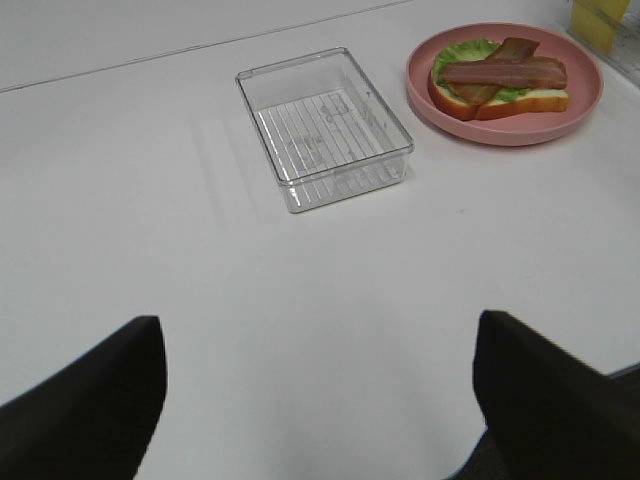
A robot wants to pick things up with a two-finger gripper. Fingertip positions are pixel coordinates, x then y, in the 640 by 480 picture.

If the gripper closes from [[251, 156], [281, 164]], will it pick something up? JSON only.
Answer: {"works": false, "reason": "off_balance"}

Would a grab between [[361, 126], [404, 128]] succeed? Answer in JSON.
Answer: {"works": true}

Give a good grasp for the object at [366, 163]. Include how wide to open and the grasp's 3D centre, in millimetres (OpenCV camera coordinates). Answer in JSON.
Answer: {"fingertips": [[362, 138], [409, 128]], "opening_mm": 52, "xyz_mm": [71, -89, 515]}

